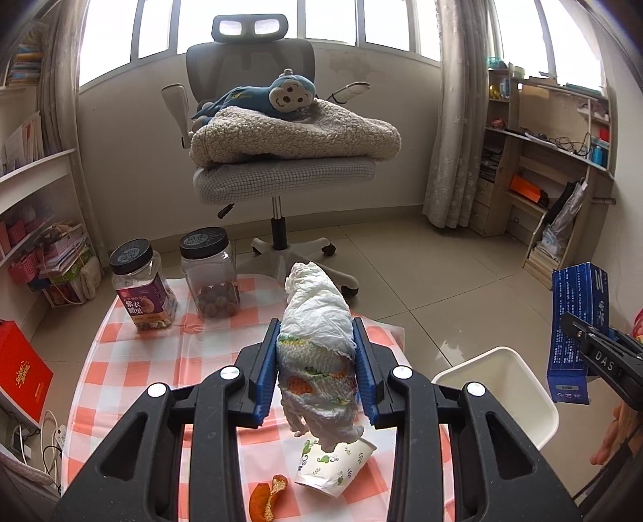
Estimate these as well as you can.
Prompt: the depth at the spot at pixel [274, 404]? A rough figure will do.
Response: 0.31 m

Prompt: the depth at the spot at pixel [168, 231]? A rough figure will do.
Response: 1.17 m

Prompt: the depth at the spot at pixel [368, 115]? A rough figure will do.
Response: 1.15 m

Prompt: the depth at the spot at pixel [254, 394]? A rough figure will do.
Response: 0.07 m

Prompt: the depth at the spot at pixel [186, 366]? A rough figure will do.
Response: 0.35 m

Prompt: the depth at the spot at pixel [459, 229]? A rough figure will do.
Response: 1.43 m

